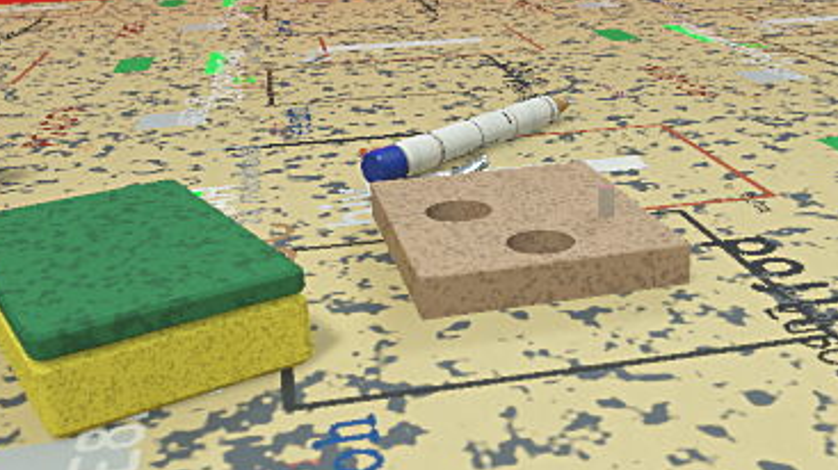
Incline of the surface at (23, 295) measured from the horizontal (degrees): 0
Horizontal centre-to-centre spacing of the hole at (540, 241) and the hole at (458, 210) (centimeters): 3.6
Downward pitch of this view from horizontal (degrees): 20
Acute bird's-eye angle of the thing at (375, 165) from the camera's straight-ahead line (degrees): 43
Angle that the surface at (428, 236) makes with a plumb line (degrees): 90
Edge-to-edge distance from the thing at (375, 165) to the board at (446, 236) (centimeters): 2.7
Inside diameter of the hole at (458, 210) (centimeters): 2.0
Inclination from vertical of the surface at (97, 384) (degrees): 0
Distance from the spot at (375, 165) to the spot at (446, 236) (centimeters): 8.8
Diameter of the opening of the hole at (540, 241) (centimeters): 1.9
